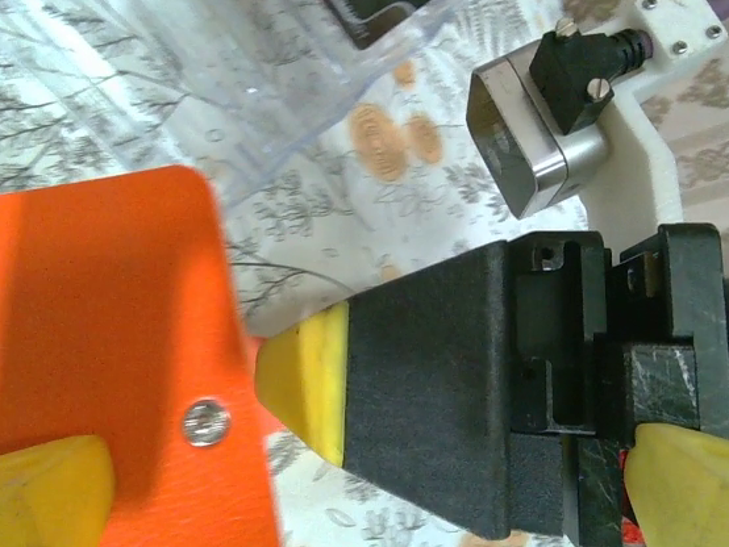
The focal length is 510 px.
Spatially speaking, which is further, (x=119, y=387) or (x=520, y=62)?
(x=520, y=62)

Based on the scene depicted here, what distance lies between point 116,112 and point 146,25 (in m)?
0.04

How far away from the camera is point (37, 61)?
13.8 cm

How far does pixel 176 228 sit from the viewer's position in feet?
0.33

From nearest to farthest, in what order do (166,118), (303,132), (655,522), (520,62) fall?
(655,522) → (520,62) → (166,118) → (303,132)

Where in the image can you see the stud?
[204, 422]

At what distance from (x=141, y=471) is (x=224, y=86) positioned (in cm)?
13.7

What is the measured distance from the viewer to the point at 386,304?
0.11 m

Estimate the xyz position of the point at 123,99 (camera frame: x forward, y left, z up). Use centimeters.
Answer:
(15.4, 7.4, 5.3)

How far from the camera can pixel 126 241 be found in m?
0.10

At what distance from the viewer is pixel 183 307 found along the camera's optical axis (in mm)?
100

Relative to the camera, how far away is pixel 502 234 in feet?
1.03

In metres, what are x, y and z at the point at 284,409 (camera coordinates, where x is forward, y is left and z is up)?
(0.121, 0.019, -0.032)

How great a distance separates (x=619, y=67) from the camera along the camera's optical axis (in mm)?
131

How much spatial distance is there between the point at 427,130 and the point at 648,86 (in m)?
0.15

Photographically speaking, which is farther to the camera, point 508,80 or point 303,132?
point 303,132

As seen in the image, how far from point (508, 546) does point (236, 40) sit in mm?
260

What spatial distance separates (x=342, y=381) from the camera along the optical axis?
11.1 centimetres
